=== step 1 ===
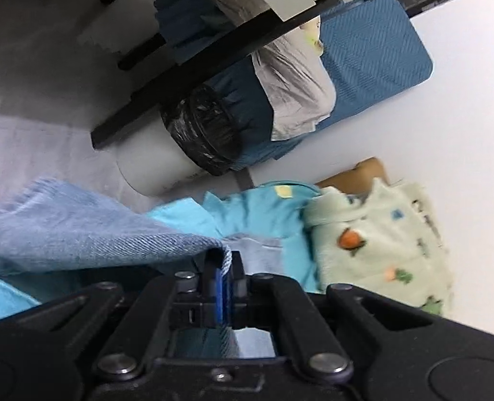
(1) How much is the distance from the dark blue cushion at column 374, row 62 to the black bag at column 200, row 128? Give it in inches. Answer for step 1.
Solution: 24.9
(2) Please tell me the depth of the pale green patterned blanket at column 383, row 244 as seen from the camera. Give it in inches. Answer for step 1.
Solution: 29.3
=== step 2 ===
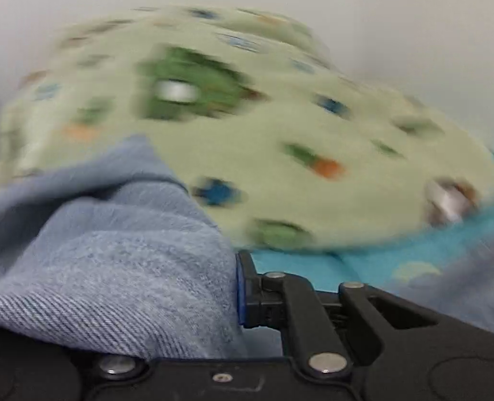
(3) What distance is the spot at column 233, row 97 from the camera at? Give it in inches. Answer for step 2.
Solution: 20.6
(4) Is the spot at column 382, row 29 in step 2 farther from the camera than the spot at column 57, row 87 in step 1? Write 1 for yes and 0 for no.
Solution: 1
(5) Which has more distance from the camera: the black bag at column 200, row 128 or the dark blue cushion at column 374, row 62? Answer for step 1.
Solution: dark blue cushion
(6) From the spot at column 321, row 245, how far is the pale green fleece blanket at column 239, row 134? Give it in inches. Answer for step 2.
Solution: 7.4
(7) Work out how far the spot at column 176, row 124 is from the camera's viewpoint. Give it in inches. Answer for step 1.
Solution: 30.4
